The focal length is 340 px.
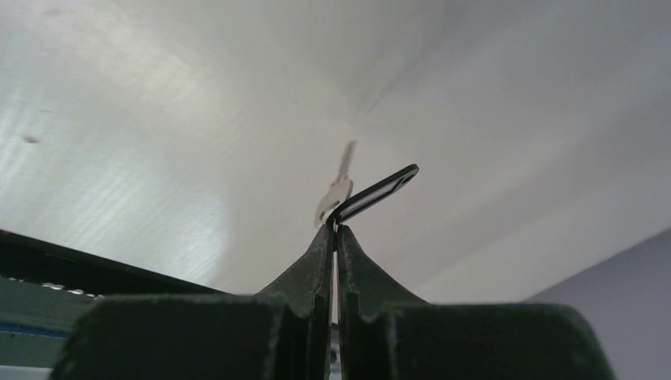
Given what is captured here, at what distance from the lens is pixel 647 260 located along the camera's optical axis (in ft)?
1.416

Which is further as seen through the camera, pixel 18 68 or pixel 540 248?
pixel 540 248

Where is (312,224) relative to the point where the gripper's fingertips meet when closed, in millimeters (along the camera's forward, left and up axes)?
(94, 17, -7)

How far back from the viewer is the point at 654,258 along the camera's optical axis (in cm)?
42.8

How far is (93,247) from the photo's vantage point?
0.211 metres

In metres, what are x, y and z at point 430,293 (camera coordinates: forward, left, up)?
(0.376, -0.101, -0.114)

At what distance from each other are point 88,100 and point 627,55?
28.8 cm

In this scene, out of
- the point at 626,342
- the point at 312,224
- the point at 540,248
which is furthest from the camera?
the point at 626,342

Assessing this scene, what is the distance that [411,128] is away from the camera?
0.201 m

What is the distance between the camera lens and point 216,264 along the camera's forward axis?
0.250 metres

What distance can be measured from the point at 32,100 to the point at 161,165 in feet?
0.186

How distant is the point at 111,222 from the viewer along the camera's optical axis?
199 millimetres

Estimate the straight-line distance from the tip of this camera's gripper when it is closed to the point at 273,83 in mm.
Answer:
75

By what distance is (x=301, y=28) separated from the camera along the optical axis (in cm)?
14.6

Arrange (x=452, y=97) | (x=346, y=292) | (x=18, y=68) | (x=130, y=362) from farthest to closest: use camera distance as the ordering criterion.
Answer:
(x=452, y=97)
(x=18, y=68)
(x=346, y=292)
(x=130, y=362)

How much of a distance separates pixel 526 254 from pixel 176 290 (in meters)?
0.346

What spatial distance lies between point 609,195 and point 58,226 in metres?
0.431

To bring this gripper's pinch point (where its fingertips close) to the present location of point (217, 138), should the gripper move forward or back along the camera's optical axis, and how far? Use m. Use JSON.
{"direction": "forward", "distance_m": 0.026}

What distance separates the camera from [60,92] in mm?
142

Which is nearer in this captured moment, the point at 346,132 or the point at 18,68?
the point at 18,68

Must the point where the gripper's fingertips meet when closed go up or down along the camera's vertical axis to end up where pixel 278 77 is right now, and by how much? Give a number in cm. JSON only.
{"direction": "up", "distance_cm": 7.0}

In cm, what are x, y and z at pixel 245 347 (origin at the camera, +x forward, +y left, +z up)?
(3.1, 0.8, -1.4)

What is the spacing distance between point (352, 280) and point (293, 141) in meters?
0.118

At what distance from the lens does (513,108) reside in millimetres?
208

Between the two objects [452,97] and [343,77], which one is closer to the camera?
[343,77]

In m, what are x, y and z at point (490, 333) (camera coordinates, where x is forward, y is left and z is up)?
(0.032, -0.014, -0.013)

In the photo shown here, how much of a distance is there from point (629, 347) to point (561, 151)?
1.089ft
